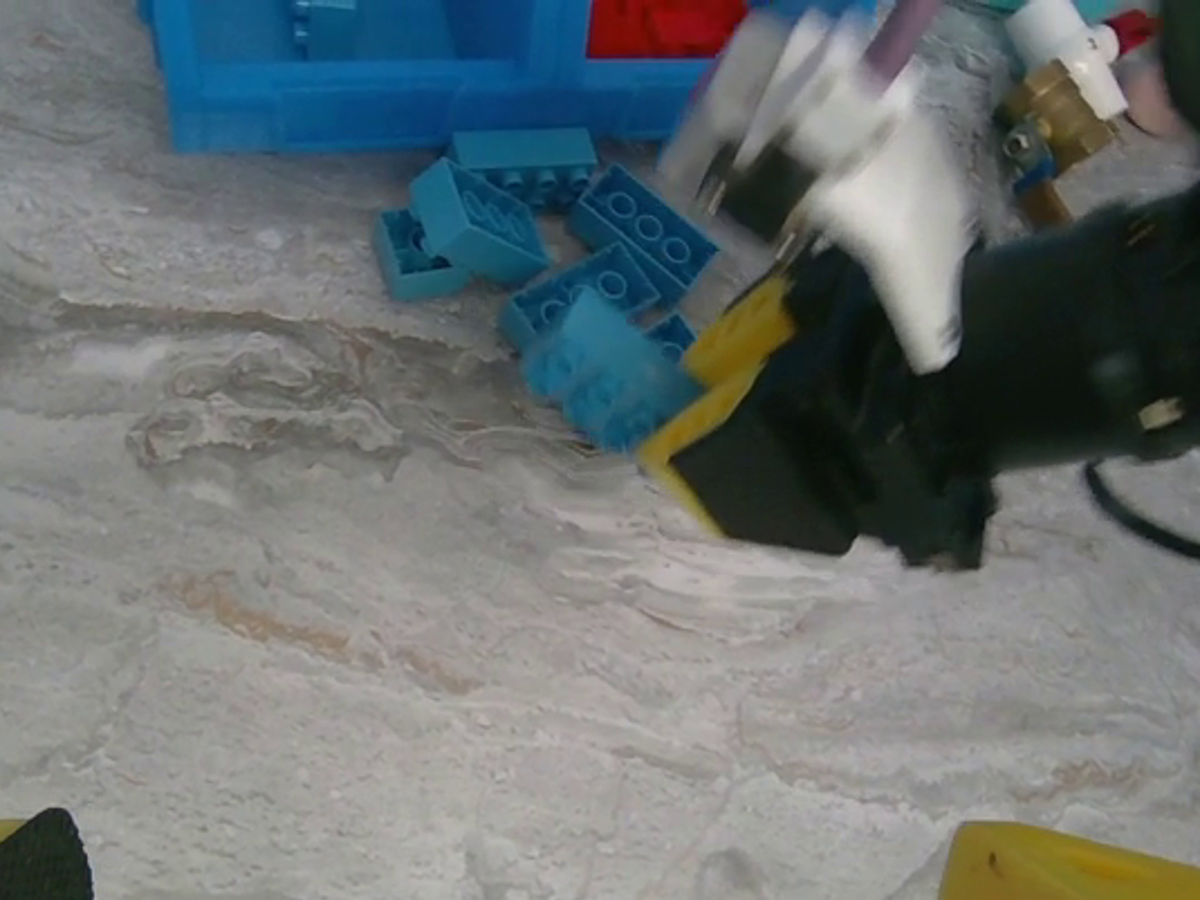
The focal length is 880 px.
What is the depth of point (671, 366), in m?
0.28
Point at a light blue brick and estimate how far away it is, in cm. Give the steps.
Location: (620, 212)
Opposite edges: (585, 190), (696, 278)
Span in pixels = sqrt((696 - 585)^2 + (278 - 190)^2) = 142 px
Physical span ≈ 6.4 cm
Distance from the camera = focal length * physical span / span in pixels = 880 * 6.4 / 142 = 39.7 cm
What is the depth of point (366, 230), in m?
0.38
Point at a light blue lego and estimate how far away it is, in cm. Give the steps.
Location: (478, 225)
Opposite edges: (411, 190), (545, 266)
Span in pixels = sqrt((545 - 411)^2 + (266 - 190)^2) = 154 px
Physical span ≈ 6.6 cm
Distance from the camera = focal length * physical span / span in pixels = 880 * 6.6 / 154 = 37.7 cm
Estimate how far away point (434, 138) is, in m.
0.37
